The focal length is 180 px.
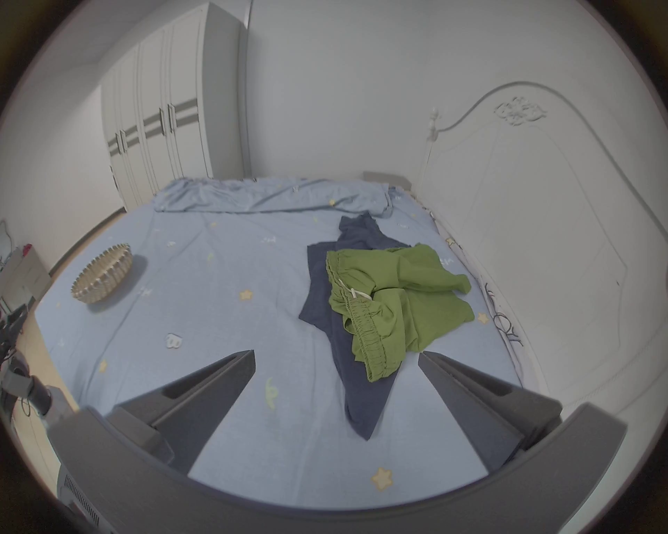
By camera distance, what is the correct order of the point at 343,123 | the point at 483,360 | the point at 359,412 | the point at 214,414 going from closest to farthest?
the point at 214,414 < the point at 359,412 < the point at 483,360 < the point at 343,123

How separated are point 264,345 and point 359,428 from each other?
0.192m

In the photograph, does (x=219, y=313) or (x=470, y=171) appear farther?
(x=470, y=171)

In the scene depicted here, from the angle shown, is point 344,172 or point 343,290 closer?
point 343,290

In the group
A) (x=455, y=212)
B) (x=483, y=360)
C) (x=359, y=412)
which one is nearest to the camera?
(x=359, y=412)

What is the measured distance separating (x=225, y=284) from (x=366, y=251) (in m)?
0.318

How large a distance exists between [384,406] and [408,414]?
41 millimetres

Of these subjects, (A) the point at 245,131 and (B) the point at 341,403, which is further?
(A) the point at 245,131

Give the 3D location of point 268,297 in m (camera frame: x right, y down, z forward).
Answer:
(-0.133, 0.062, 0.351)

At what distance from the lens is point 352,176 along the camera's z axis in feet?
5.142

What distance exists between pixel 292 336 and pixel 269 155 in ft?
5.805

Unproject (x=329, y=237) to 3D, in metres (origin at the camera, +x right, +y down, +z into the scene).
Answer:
(-0.012, -0.089, 0.532)

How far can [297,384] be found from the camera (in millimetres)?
237

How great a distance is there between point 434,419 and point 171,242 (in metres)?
0.796

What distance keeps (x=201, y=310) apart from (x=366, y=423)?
35.0 centimetres

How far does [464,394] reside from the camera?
0.051 m

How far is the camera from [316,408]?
0.214m

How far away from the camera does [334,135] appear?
134.5 cm

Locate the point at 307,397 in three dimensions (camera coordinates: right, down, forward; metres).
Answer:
(-0.038, 0.188, 0.225)

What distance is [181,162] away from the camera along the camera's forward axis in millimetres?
1065

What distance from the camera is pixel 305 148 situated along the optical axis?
143.5 centimetres

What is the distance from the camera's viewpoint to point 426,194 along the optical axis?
94.7cm

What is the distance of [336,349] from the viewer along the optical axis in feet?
0.892
